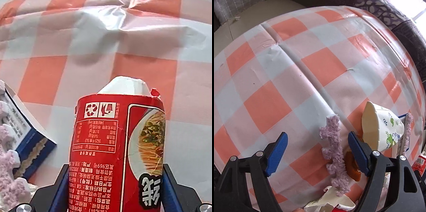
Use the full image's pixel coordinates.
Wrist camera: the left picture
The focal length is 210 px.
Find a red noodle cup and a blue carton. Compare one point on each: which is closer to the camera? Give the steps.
Red noodle cup: at (117, 178), depth ≈ 9.4 cm
Blue carton: at (29, 131), depth ≈ 17.6 cm
Compare the depths: 9.4 < 17.6
Closer to the camera: red noodle cup
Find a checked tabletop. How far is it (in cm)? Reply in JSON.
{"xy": [151, 40], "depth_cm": 18.0}
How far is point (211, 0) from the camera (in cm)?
20.6
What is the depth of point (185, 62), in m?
0.170
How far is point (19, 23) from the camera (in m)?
0.244
